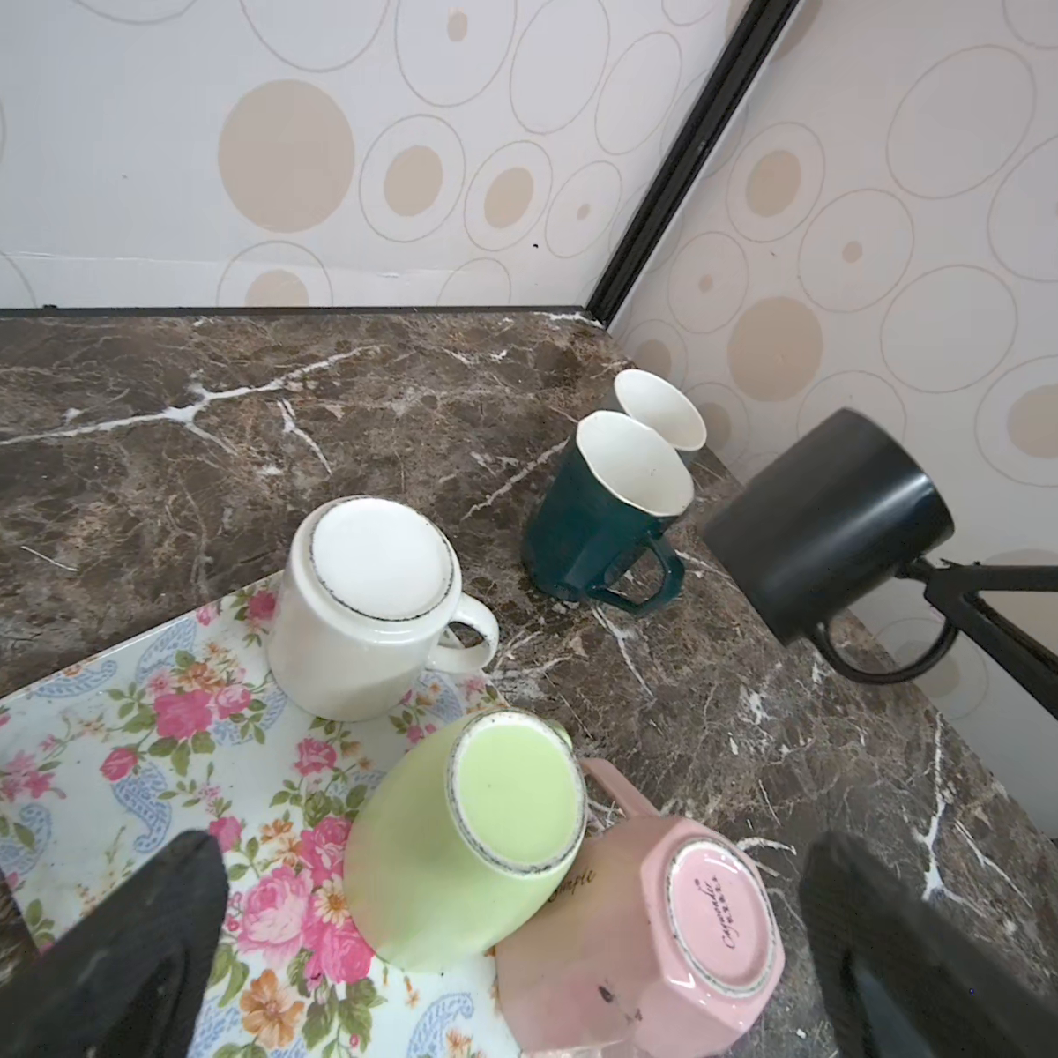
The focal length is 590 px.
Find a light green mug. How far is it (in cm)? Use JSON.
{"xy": [470, 824], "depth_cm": 20.4}
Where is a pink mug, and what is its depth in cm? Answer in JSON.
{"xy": [646, 960], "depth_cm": 20.3}
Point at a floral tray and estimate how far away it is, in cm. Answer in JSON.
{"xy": [159, 740], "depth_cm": 27.1}
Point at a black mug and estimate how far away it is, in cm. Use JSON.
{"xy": [834, 523], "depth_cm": 26.5}
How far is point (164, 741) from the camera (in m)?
0.271
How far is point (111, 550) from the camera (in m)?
0.317
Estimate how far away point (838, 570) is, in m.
0.269
